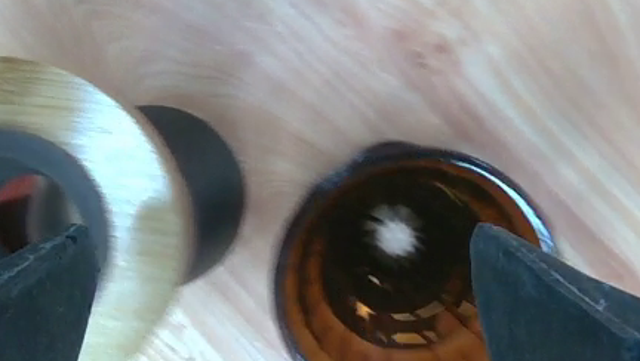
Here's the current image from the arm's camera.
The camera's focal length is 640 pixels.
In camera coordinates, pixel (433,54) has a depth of 303mm.
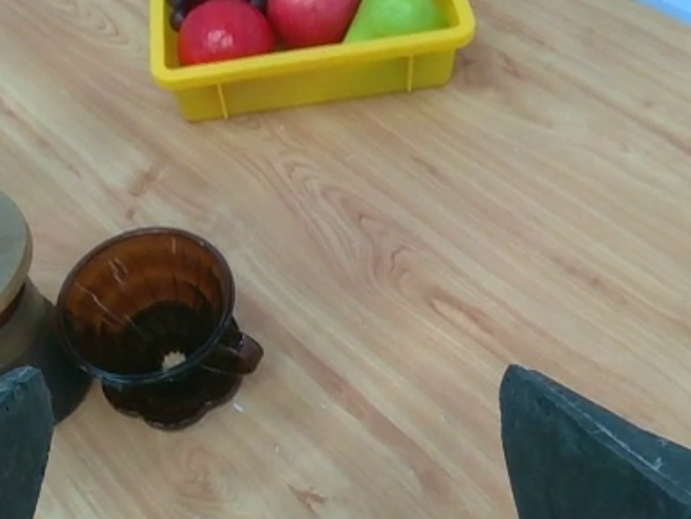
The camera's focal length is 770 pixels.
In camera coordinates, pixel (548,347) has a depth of 505mm.
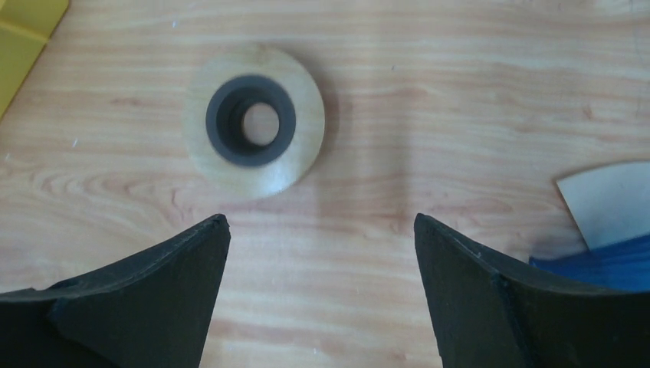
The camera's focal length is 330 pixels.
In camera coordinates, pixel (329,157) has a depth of 237mm.
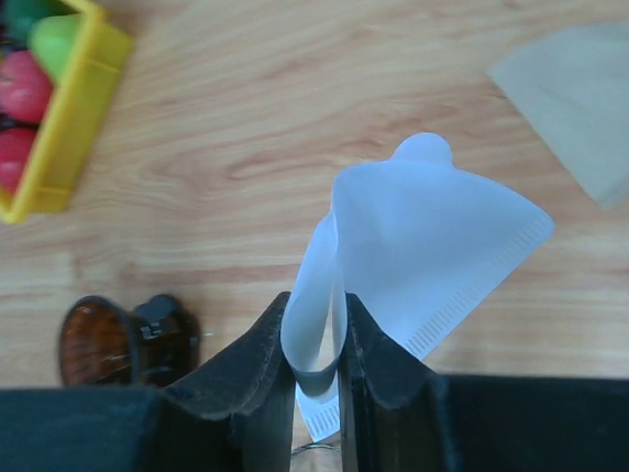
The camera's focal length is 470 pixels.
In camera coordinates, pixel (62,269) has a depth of 555mm.
